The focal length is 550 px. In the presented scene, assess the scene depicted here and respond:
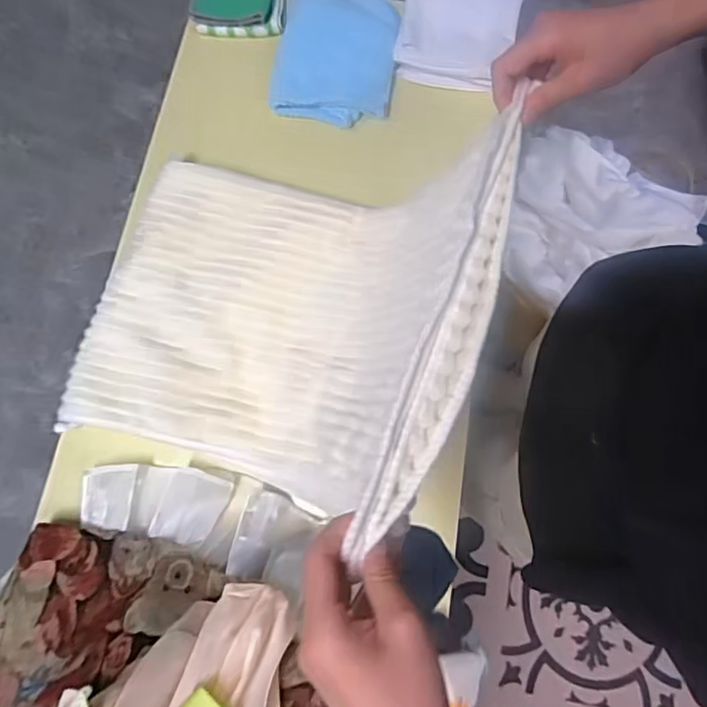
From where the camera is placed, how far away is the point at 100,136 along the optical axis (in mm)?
1710

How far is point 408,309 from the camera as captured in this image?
0.563 meters

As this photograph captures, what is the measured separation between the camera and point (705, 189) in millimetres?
1479

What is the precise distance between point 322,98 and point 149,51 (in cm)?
124.3

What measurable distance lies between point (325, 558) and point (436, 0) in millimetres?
741

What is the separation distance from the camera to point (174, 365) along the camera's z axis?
0.722 m

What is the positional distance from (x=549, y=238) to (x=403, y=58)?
472mm

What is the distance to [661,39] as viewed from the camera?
12.93 inches

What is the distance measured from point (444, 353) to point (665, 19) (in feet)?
0.916

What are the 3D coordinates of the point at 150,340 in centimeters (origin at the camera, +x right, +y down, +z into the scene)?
(-24.2, -2.8, 73.1)

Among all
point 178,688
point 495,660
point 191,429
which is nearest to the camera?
point 178,688

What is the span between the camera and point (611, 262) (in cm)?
59.0

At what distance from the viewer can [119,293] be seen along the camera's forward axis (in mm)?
745

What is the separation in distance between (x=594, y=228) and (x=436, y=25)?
1.553 ft

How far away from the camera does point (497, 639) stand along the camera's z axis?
4.577 feet

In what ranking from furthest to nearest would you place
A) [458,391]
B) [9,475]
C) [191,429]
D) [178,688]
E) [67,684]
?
[9,475] > [191,429] > [67,684] > [178,688] > [458,391]

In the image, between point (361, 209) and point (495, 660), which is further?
point (495, 660)

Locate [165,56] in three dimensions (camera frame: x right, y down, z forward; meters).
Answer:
(-0.580, -0.947, 1.677)

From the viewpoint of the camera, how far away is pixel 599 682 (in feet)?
4.427

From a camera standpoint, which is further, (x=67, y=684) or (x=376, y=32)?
(x=376, y=32)

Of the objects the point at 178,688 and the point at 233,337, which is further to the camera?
the point at 233,337

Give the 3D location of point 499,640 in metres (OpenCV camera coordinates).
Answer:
(0.357, 0.643, 1.396)

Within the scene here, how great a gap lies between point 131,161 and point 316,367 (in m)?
1.317
